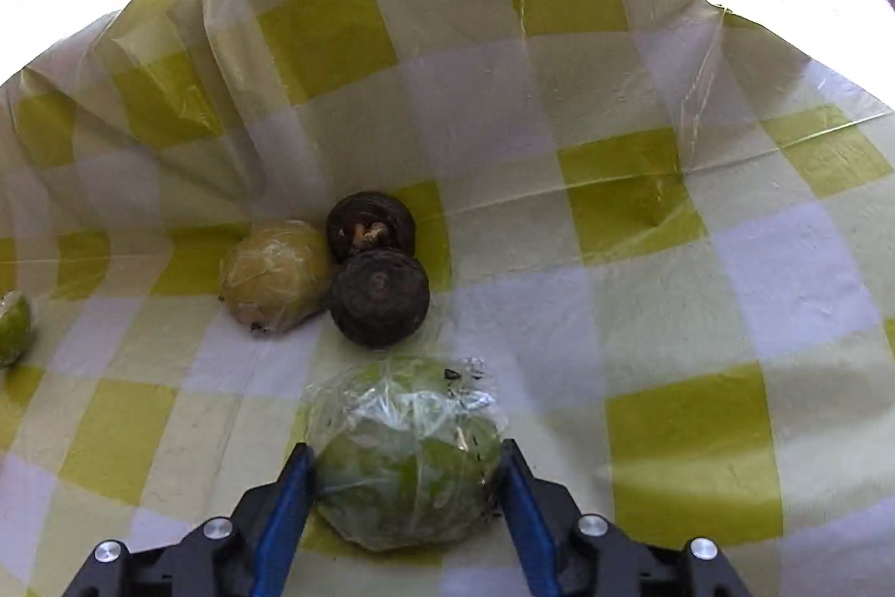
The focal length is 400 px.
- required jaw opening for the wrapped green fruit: 5 centimeters
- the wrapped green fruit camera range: 9 centimeters
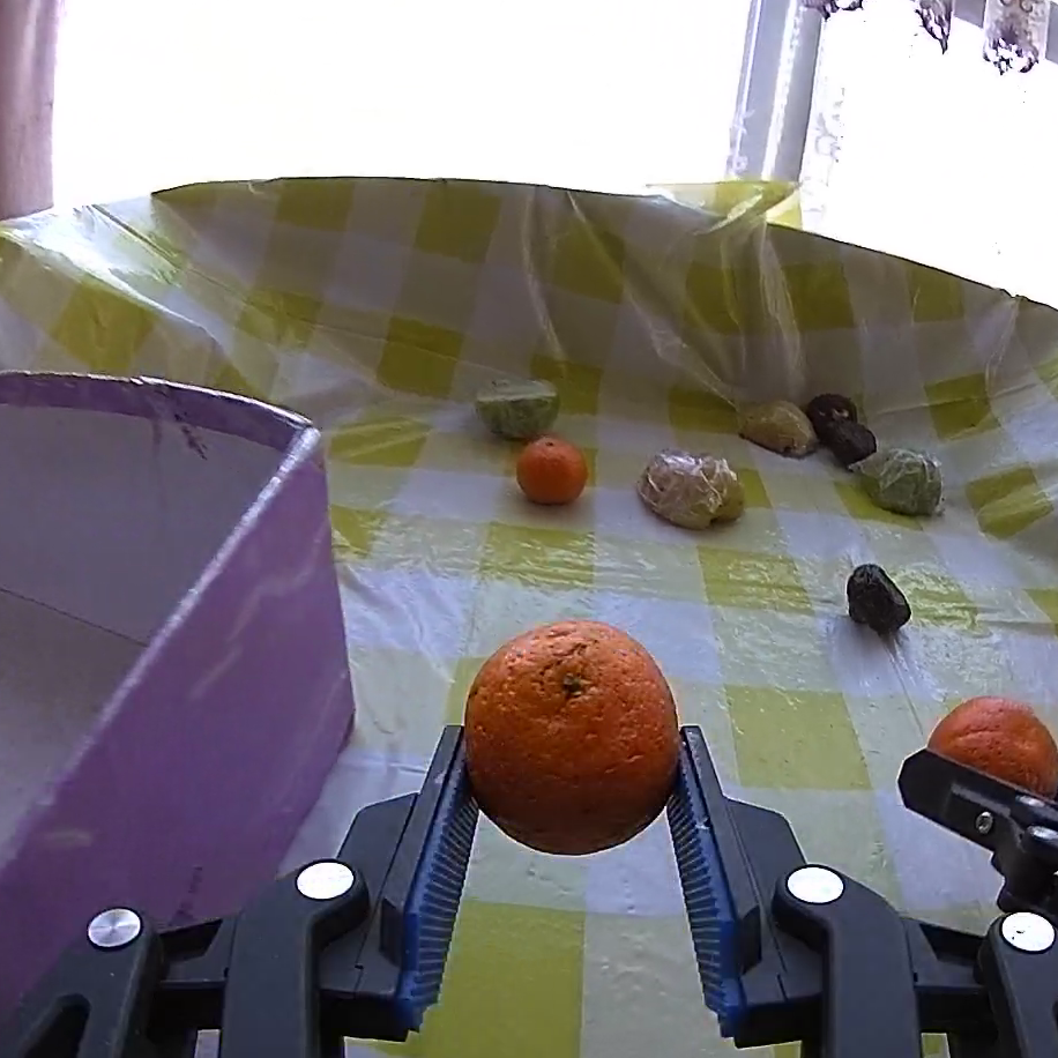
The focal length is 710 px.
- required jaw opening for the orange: 3 centimeters
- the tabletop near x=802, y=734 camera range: 28 centimeters
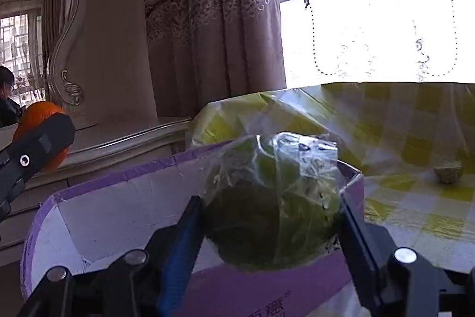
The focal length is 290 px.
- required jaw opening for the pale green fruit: 5 centimeters
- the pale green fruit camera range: 9 centimeters
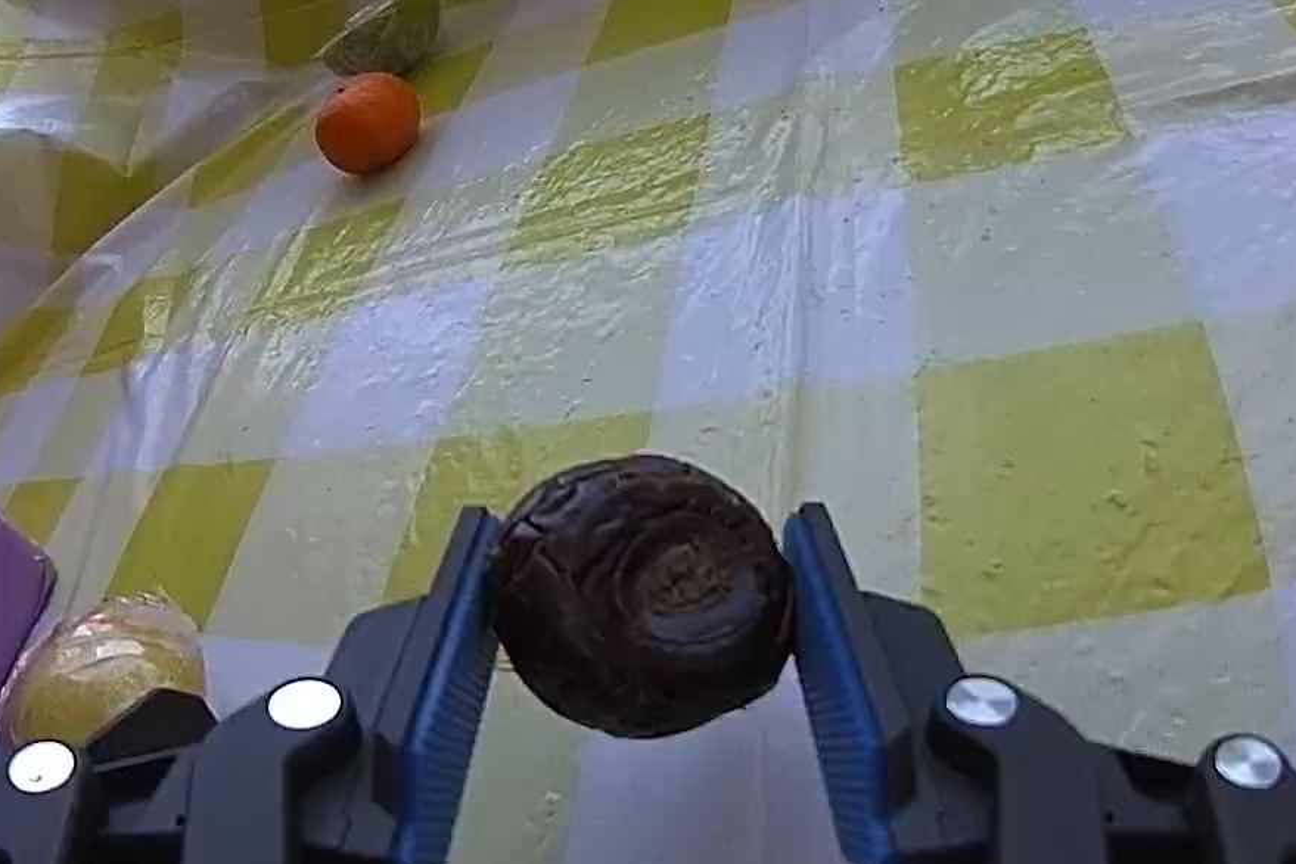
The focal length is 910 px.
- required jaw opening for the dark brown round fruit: 4 centimeters
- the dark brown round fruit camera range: 11 centimeters
